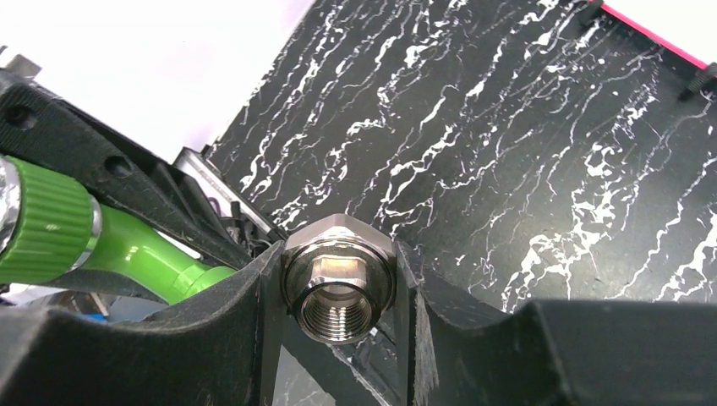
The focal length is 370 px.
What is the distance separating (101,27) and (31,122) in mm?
531

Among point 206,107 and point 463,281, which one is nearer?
point 463,281

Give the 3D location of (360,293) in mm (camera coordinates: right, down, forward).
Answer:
(0, 27, 115)

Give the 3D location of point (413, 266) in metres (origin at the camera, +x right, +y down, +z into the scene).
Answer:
(0.016, 0.018, 0.111)

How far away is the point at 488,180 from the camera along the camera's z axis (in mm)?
488

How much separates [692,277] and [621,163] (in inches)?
5.51

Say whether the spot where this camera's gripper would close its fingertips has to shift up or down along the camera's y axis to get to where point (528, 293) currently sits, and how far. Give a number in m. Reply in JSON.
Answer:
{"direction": "down", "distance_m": 0.087}

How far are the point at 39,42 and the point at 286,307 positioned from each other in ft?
1.966

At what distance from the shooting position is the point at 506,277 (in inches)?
17.77

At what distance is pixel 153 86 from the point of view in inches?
24.59

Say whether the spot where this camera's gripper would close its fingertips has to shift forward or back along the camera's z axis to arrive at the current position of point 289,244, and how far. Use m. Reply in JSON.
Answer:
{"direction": "back", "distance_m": 0.022}

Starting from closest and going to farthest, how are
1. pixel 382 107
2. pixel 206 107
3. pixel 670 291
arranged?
pixel 670 291 < pixel 382 107 < pixel 206 107

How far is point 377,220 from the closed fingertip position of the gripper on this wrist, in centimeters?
39.2

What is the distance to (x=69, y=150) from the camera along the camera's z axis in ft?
0.444

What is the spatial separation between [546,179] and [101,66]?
0.663 meters

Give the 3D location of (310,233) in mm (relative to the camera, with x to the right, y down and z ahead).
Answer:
(-16, 9, 125)

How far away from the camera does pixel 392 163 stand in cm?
55.2

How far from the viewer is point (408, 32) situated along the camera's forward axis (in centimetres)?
59.5

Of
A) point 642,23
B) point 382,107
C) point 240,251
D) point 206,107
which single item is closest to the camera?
point 240,251

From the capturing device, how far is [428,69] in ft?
1.850

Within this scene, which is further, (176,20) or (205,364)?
(176,20)

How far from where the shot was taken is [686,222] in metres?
0.392

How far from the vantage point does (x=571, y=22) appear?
49.2 cm

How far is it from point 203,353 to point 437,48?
59.0 cm

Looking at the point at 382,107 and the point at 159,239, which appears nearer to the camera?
the point at 159,239

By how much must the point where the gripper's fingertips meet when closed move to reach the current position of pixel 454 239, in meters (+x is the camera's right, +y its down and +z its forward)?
(0.135, 0.026, 0.339)

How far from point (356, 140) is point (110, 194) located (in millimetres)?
462
